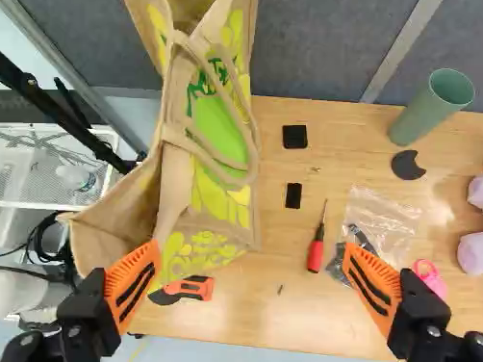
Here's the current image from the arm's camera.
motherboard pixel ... Not in the image
pixel of the red screwdriver ... <317, 249>
green cup pixel ... <432, 106>
